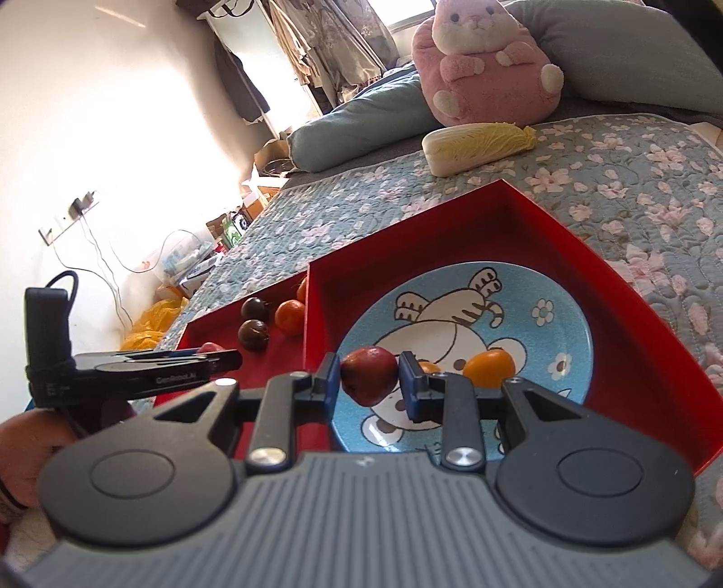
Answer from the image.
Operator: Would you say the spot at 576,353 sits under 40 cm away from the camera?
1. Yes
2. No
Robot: 1. Yes
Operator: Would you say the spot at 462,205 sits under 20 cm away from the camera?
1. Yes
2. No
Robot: 2. No
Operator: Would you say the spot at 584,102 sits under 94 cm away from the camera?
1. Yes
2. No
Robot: 1. Yes
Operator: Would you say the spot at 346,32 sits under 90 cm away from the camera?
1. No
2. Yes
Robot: 1. No
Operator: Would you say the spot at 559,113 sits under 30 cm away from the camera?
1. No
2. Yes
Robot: 1. No
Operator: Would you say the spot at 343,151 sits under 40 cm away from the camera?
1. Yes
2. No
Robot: 2. No
